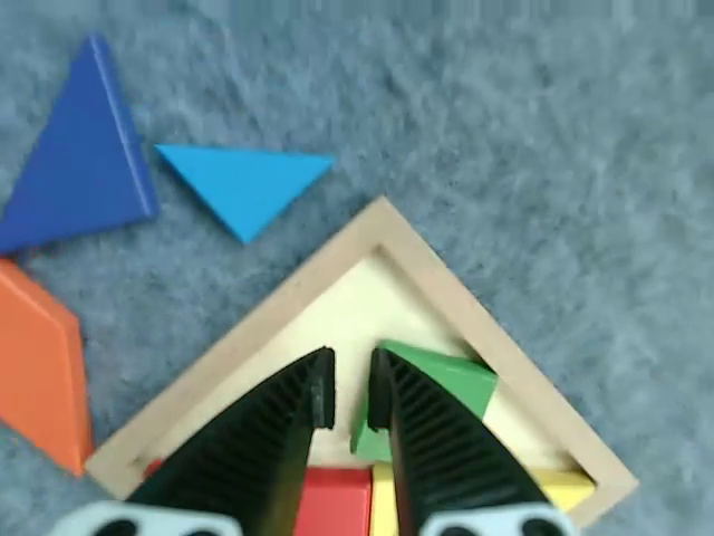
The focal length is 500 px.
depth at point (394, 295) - 0.148 m.
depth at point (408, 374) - 0.115 m.
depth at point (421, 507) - 0.080 m.
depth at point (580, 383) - 0.159 m.
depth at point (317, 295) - 0.142 m.
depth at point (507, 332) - 0.155 m.
